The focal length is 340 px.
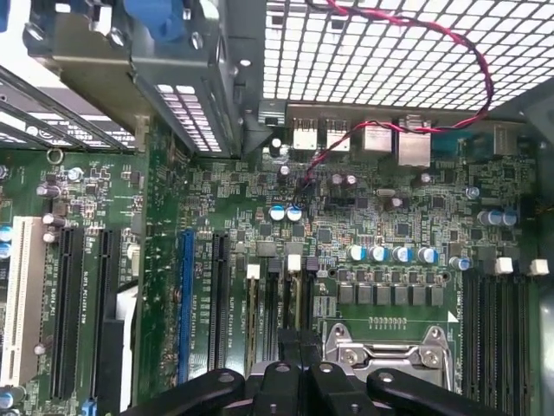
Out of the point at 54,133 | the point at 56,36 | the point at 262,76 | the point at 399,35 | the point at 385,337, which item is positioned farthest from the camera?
the point at 385,337

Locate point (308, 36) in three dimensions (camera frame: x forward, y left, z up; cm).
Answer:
(10.8, -1.0, 5.5)

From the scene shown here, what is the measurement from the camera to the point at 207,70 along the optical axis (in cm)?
9.2

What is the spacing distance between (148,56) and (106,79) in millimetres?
18

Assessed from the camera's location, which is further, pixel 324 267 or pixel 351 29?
pixel 324 267

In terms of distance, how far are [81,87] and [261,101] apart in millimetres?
81

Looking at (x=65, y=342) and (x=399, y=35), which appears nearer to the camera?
(x=399, y=35)

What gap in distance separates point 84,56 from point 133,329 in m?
0.09

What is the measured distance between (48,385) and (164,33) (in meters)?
0.20

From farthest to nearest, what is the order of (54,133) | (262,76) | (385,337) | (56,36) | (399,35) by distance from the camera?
1. (385,337)
2. (54,133)
3. (262,76)
4. (399,35)
5. (56,36)

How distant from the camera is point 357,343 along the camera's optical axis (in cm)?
18.9

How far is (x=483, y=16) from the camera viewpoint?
95 mm

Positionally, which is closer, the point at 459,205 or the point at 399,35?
the point at 399,35

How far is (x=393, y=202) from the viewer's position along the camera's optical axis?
188mm

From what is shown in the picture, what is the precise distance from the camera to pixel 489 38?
0.10 meters

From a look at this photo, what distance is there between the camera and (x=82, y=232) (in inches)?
7.38

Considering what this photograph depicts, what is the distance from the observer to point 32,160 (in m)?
0.19

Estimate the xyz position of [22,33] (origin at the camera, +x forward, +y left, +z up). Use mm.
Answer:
(86, 64, 45)

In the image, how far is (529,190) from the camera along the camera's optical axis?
0.20 meters

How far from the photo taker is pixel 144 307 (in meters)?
0.12

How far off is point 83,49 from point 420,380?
0.14 m

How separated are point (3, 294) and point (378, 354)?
0.680 feet

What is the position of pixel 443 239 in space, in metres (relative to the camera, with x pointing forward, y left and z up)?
(0.199, -0.097, -0.016)
